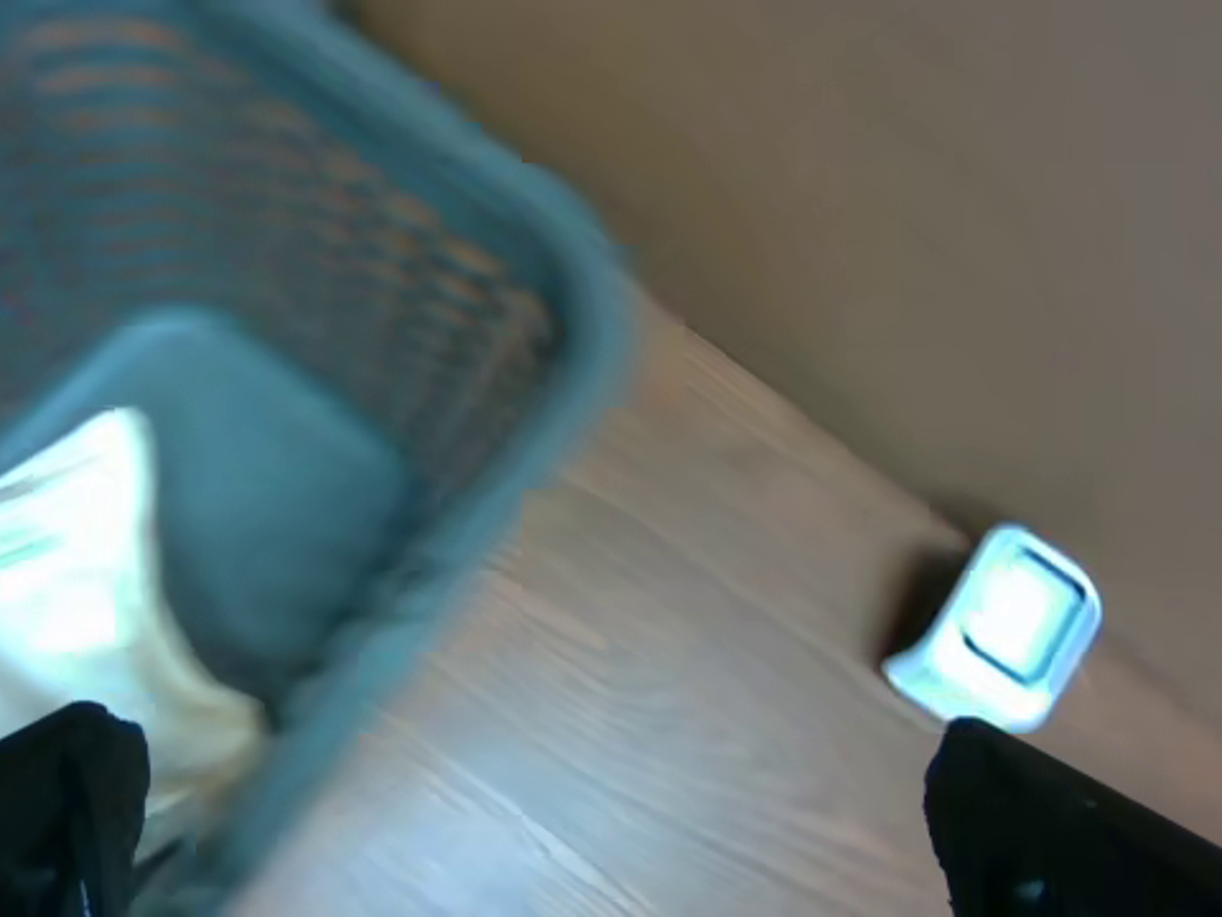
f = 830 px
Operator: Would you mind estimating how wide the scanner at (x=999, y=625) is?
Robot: 14.1 cm
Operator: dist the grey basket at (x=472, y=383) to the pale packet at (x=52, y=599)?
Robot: 24.5 cm
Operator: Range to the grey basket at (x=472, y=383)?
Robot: 42.3 cm
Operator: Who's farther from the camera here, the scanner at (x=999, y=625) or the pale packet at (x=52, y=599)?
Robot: the scanner
